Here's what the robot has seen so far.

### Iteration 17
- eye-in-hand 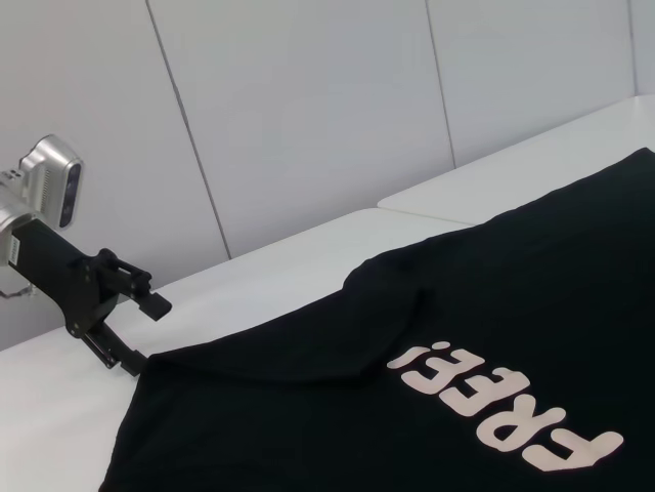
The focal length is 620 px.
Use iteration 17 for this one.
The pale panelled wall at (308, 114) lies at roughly 35.1 inches from the camera.

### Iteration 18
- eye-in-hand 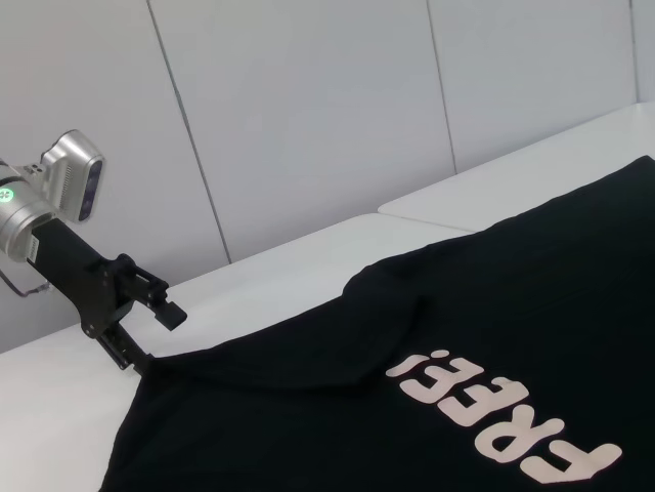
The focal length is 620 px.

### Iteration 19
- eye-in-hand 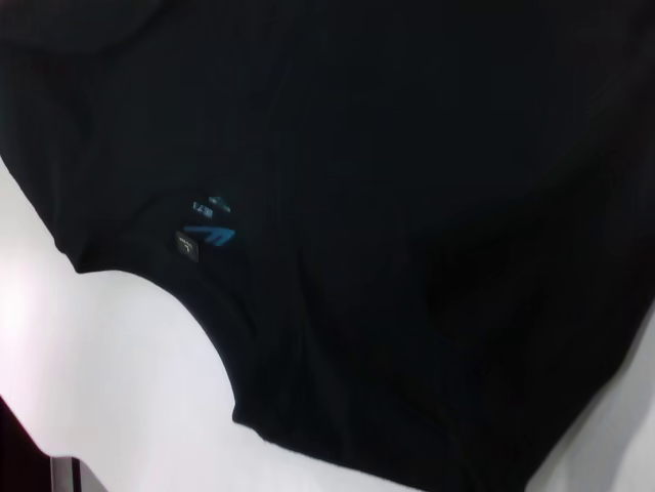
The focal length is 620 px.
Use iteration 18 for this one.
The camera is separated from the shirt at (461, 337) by 18.7 inches.
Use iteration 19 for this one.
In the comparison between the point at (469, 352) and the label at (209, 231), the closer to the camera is the point at (469, 352).
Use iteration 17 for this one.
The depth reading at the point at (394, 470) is 13.6 inches.
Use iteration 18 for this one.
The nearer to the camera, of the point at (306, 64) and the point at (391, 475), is the point at (391, 475).
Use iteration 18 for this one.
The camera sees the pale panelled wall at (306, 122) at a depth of 35.1 inches.
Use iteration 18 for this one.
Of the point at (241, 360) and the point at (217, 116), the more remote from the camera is the point at (217, 116).
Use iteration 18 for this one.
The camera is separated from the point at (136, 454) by 16.8 inches.
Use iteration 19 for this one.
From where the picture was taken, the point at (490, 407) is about 8.7 inches away.
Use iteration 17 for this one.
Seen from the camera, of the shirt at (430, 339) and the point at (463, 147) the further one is the point at (463, 147).
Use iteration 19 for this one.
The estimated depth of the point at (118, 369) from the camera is 14.8 inches.
